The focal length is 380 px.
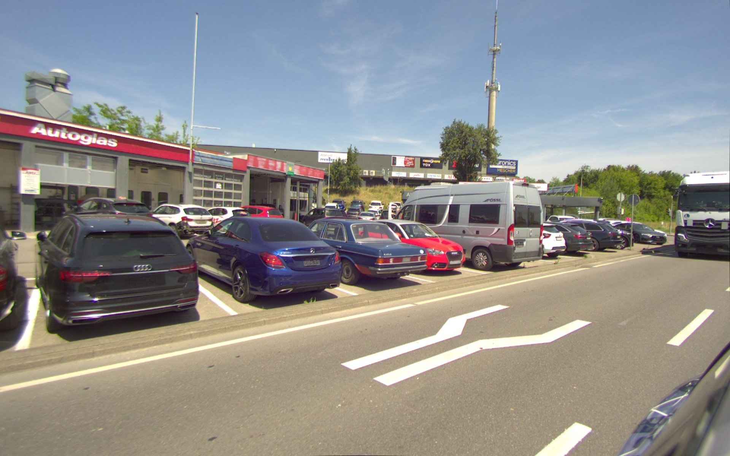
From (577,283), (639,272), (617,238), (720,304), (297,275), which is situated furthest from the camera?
(617,238)

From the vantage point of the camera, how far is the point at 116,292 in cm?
462

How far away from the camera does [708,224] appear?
1650cm

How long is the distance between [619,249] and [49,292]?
22343 millimetres

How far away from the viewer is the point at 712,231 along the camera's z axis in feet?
53.9

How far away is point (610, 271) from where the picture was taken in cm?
1142

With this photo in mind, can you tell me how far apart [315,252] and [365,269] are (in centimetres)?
195

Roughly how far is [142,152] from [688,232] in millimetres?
26459

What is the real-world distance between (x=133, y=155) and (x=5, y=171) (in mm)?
6738

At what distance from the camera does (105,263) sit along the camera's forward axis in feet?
15.1

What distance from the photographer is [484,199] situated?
11.6m

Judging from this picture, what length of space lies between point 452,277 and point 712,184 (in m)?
15.1

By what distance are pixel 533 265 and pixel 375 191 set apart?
189ft

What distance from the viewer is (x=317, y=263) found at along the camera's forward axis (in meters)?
6.65

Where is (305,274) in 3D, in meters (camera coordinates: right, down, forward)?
(-0.92, 0.82, 6.37)

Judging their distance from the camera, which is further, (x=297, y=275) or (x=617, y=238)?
(x=617, y=238)

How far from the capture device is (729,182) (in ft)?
53.1

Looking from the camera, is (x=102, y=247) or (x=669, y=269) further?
(x=669, y=269)

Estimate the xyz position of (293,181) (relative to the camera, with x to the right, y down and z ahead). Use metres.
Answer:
(-6.33, -3.86, 35.66)

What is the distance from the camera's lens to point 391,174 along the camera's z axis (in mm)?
79994

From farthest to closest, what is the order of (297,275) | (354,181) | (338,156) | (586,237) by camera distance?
1. (338,156)
2. (354,181)
3. (586,237)
4. (297,275)

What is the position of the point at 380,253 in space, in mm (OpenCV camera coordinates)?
(425, 604, 7933)

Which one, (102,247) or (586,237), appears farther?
(586,237)
